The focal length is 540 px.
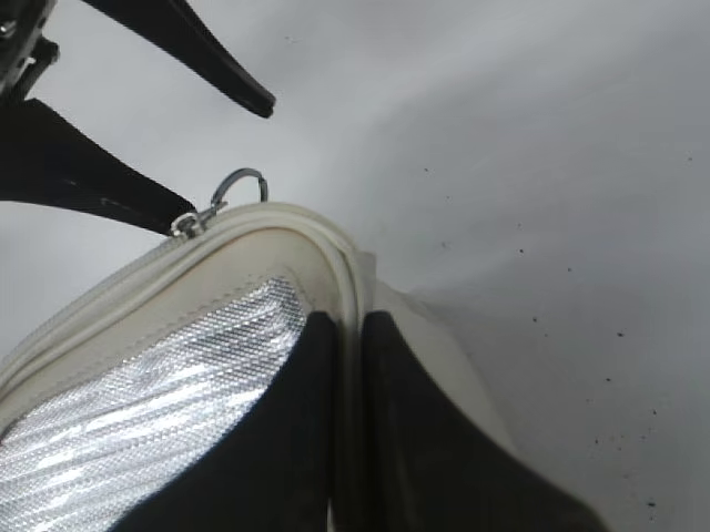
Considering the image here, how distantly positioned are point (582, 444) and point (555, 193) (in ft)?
0.296

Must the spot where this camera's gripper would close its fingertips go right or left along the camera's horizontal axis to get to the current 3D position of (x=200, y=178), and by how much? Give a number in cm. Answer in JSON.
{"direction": "left", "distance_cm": 7.9}

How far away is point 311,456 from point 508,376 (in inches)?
5.84

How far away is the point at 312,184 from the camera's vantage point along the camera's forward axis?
0.251 meters

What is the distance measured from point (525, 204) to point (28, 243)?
0.929 feet

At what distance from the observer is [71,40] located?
35.1cm

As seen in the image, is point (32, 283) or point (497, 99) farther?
point (32, 283)

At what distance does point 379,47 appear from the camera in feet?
0.824

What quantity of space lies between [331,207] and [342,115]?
44 mm

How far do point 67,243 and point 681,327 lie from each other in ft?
0.992

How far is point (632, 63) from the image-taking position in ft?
0.674

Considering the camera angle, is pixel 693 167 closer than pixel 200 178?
Yes

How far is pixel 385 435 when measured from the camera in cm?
7.5

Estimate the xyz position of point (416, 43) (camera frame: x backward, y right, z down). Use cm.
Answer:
(-24.4, 2.6, -9.0)

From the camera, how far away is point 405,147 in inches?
9.25

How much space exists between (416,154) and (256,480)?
185 millimetres

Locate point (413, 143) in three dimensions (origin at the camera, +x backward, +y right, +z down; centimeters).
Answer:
(-23.4, 2.4, -4.4)

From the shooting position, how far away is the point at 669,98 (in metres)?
0.198

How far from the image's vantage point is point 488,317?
0.209 meters

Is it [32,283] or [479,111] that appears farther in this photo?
[32,283]

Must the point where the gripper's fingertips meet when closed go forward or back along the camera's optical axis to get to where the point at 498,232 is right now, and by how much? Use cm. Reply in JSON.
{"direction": "forward", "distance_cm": 9.1}

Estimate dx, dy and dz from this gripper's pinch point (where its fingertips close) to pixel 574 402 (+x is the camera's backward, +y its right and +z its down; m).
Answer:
(-0.071, 0.077, 0.030)

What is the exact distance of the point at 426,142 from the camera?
0.760 ft

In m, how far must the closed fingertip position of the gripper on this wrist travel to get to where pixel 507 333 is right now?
0.103

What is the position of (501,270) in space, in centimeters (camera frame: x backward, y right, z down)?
(-21.0, 5.6, 1.0)
